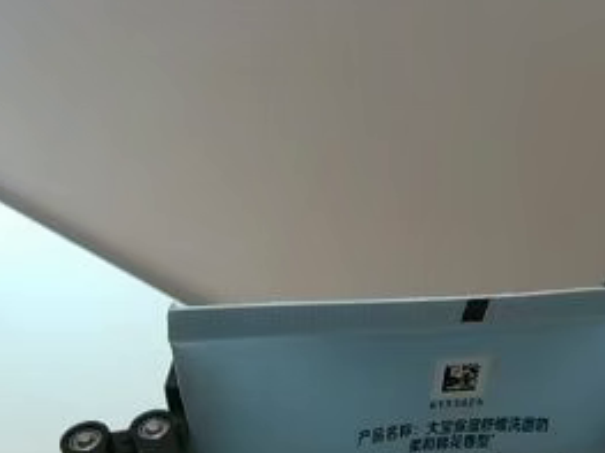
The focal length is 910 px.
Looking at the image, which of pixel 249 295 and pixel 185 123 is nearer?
pixel 185 123

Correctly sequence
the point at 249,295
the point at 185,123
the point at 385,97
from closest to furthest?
1. the point at 385,97
2. the point at 185,123
3. the point at 249,295

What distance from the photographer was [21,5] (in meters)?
0.45

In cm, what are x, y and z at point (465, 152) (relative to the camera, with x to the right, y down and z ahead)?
(6.4, -2.9, 35.3)

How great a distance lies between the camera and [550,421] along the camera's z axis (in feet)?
0.50

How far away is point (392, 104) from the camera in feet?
1.18

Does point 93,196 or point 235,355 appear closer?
point 235,355

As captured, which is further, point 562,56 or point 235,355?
point 562,56

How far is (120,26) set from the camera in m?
0.42

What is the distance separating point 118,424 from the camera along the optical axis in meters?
0.45

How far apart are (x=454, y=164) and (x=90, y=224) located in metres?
0.24

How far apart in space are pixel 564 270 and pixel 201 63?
18.2cm

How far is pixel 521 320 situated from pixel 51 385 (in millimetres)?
361

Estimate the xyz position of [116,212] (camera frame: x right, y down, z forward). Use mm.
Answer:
(-100, -7, 502)

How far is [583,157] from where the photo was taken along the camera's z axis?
0.32 metres

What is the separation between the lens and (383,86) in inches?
14.11

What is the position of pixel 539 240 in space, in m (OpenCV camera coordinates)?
(0.095, 0.006, 0.354)

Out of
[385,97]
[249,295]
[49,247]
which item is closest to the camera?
[385,97]

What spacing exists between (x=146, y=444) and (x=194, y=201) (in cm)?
31.0

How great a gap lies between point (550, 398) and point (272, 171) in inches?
11.02

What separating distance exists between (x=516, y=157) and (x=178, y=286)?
0.23 meters

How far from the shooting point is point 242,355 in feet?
0.47

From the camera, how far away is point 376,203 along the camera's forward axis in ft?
1.29
